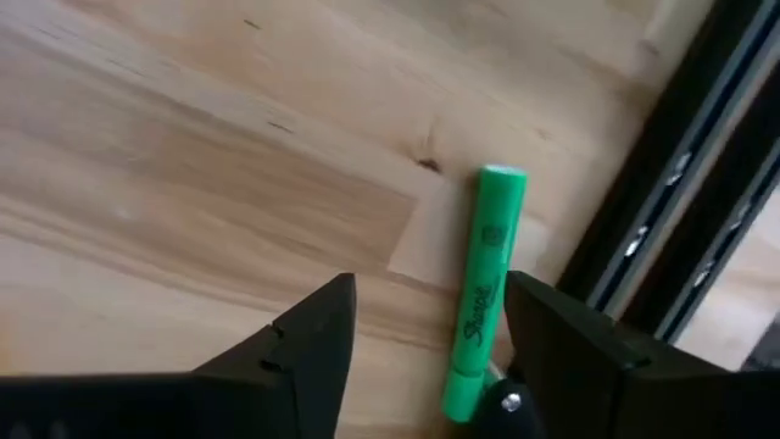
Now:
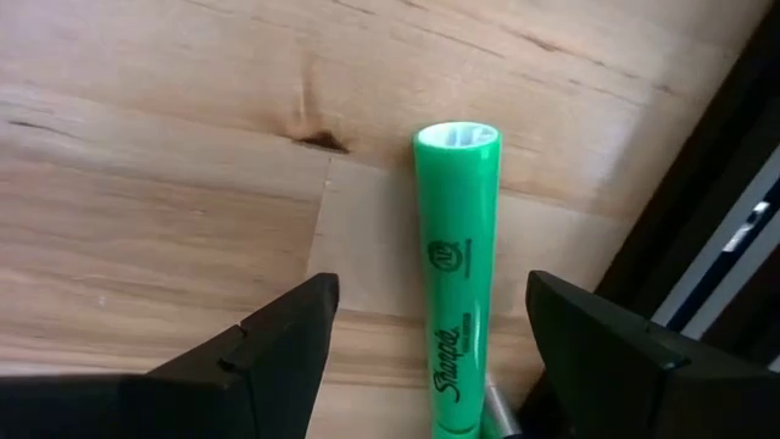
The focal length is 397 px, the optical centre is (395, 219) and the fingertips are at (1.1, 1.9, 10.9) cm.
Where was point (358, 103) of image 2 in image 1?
[454, 146]
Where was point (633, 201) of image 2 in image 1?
[579, 228]
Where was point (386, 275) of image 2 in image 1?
[442, 256]
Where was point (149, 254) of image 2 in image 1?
[310, 220]
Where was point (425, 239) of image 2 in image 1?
[480, 226]
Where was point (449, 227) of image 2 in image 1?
[497, 218]
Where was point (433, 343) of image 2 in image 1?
[469, 298]
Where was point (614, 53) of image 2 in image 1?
[573, 143]
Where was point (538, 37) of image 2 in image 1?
[542, 130]
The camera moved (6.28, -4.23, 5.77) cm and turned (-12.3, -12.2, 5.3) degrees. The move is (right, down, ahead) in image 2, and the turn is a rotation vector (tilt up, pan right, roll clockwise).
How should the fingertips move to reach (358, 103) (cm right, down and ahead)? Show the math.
Same point in image 1: (454, 146)
Lens distortion: small
Corrected for the turn = (454, 146) rotated by (12.3, 12.2, -5.3) degrees = (540, 35)
Shift in x = 540 − 358 = 182 px
Pixels from centre = 540 − 395 = 145 px
Depth = (focal length × move right − pixels from centre × move ahead) ÷ shift = (397 × 6.28 − 145 × 5.77) ÷ 182 = (2493.16 − 836.65) ÷ 182 = 1656.51 ÷ 182 = 9.1 cm
Right of the camera = (x − centre x) × depth ÷ focal length = (358 − 395) × 9.1 ÷ 397 = -0.8 cm
Down from the camera = (y − centre y) × depth ÷ focal length = (103 − 219) × 9.1 ÷ 397 = -2.7 cm
Offset = (right, down, depth) − fingertips = (-0.8, -2.7, 9.1) − (1.1, 1.9, 10.9) = (-1.9, -4.6, -1.8) cm
Would the fingertips close on that exact spot? no
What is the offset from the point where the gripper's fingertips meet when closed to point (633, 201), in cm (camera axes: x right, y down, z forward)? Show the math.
Same point in image 1: (579, 228)
Lens distortion: small
Corrected for the turn = (579, 228) rotated by (12.3, 12.2, -5.3) degrees = (697, 112)
Shift in y = 112 − 201 = -89 px
Pixels from centre = 112 − 219 = -107 px
Depth = (focal length × move down − pixels from centre × move ahead) ÷ shift = (397 × (-4.23) − (-107) × 5.77) ÷ (-89) = (-1679.31 − (-617.39)) ÷ (-89) = -1061.92 ÷ (-89) = 11.9 cm
Right of the camera = (x − centre x) × depth ÷ focal length = (633 − 395) × 11.9 ÷ 397 = 7.1 cm
Down from the camera = (y − centre y) × depth ÷ focal length = (201 − 219) × 11.9 ÷ 397 = -0.5 cm
Offset = (right, down, depth) − fingertips = (7.1, -0.5, 11.9) − (1.1, 1.9, 10.9) = (6.0, -2.4, 1.0) cm
Would the fingertips close on that exact spot? no
